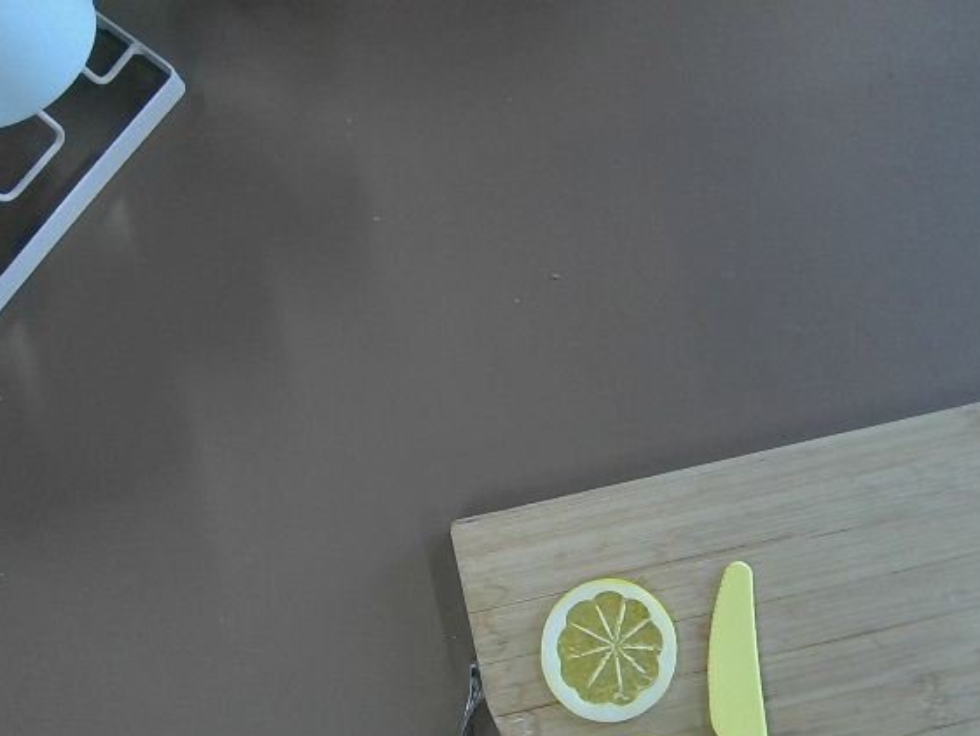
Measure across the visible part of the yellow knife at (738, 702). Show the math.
Physical size ≈ 2.4 cm
Edges: (707, 706), (765, 699)
Size in the image = √((765 - 707)² + (706 - 699)²) = 58 px
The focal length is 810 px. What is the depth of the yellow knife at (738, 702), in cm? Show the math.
Depth = focal length · physical size / size in the image = 810 · 2.4 / 58 = 33.5 cm
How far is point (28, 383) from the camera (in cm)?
38.6
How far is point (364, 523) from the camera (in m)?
0.375
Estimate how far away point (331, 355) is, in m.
0.387
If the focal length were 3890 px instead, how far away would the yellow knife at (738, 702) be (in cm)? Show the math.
Depth = focal length · physical size / size in the image = 3890 · 2.4 / 58 = 161.0 cm
